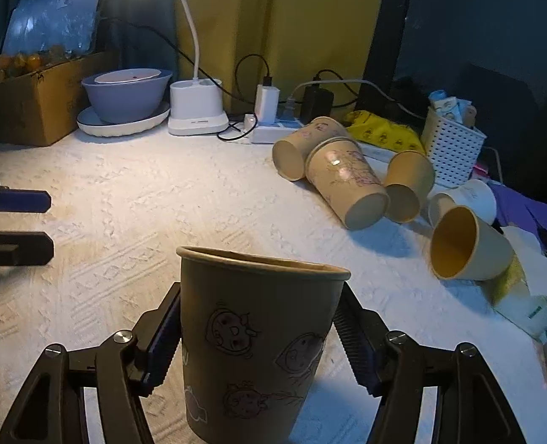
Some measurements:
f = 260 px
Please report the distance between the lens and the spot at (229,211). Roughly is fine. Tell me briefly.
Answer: The camera is separated from the spot at (229,211) by 25 cm.
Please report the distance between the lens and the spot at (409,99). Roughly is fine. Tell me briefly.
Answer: The camera is separated from the spot at (409,99) by 46 cm.
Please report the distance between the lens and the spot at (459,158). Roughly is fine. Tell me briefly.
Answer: The camera is separated from the spot at (459,158) by 35 cm.
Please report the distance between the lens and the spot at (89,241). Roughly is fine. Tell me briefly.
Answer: The camera is separated from the spot at (89,241) by 19 cm.
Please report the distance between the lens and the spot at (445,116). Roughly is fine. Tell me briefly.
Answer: The camera is separated from the spot at (445,116) by 34 cm.
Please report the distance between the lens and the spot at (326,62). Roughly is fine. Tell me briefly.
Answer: The camera is separated from the spot at (326,62) by 38 cm.
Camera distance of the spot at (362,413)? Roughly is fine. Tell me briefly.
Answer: The estimated depth of the spot at (362,413) from the camera is 12 cm.
